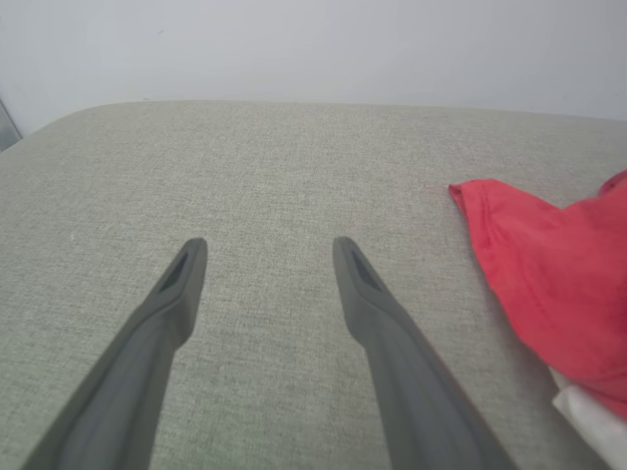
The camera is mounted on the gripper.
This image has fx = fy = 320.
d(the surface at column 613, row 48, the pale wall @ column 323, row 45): 39.8 centimetres.
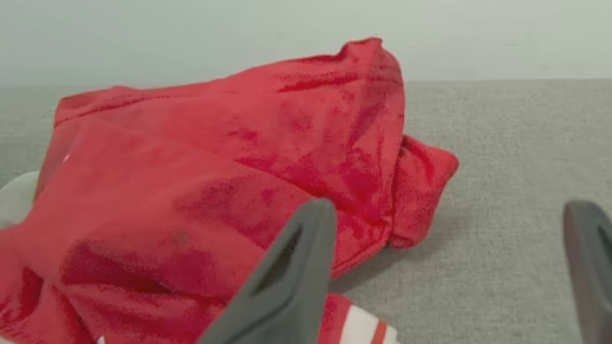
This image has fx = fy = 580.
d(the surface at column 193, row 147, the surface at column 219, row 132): 1.2 centimetres.
